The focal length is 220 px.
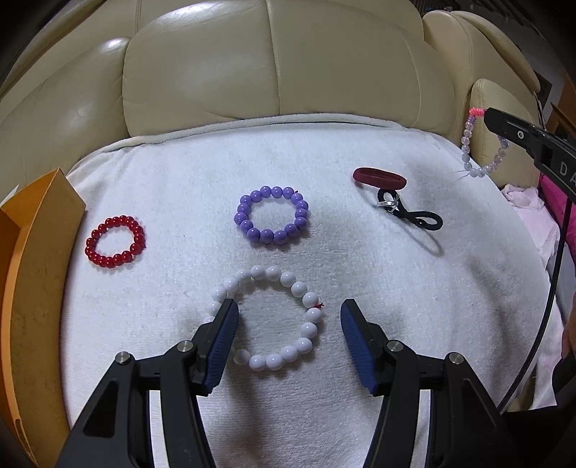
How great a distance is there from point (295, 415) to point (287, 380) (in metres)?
0.023

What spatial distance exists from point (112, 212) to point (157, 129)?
0.156 metres

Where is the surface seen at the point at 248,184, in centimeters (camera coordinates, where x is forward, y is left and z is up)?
(18.6, 3.4, 5.5)

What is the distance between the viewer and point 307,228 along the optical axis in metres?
0.161

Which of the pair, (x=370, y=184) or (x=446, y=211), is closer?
(x=370, y=184)

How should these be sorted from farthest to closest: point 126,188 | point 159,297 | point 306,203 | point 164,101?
point 164,101 > point 126,188 > point 306,203 > point 159,297

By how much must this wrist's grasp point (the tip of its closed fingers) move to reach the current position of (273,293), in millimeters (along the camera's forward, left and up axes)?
(3, 9, 7)

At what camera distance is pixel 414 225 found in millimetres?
177

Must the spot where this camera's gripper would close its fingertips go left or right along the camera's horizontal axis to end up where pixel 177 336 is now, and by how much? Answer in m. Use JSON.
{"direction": "left", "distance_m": 0.067}

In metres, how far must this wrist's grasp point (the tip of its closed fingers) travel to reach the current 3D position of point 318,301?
0.019

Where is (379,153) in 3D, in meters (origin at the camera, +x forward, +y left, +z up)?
(0.238, -0.113, 0.115)

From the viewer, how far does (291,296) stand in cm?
13.3

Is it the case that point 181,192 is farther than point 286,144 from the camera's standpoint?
No

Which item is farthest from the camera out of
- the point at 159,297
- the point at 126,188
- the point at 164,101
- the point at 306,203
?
the point at 164,101

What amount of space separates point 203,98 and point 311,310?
0.290 metres

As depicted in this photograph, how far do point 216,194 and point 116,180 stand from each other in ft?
0.485

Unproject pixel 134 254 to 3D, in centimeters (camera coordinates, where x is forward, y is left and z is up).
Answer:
(14.0, 11.8, -0.6)

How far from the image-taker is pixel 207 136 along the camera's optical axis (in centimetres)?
24.4

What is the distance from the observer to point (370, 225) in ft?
0.552

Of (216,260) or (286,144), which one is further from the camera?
(286,144)

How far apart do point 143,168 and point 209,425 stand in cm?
25.7

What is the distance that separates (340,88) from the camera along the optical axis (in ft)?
0.841

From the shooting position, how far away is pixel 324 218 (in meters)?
0.167

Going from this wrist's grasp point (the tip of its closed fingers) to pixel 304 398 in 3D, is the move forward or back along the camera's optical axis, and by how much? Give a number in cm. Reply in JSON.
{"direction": "back", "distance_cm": 2.8}

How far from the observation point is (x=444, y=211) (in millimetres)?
196

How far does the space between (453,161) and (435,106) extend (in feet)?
0.519

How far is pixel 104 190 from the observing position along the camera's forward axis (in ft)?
0.608
